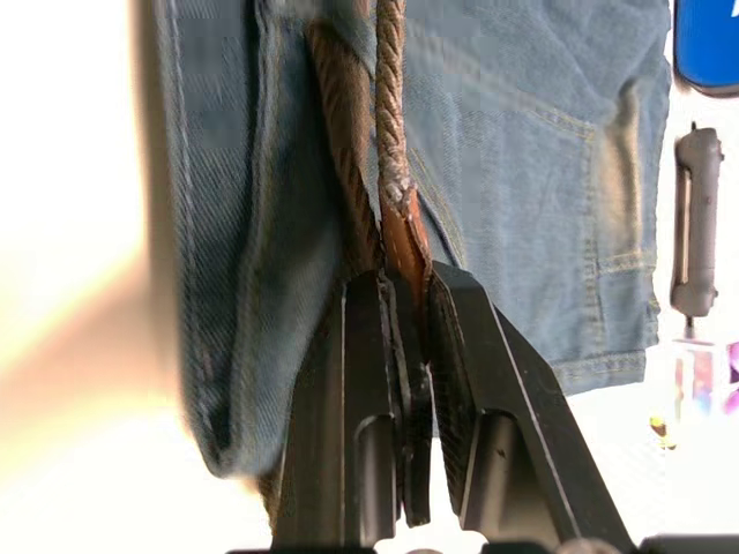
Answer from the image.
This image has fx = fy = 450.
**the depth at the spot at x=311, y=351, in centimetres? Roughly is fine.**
It's 7cm away.

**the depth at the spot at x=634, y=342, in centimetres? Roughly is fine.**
It's 34cm away.

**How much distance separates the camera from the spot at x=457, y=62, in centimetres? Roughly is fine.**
21cm, roughly.

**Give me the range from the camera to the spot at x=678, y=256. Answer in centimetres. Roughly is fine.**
Estimated at 50cm.

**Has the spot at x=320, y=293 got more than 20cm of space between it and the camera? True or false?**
False

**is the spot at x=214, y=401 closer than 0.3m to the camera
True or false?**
True

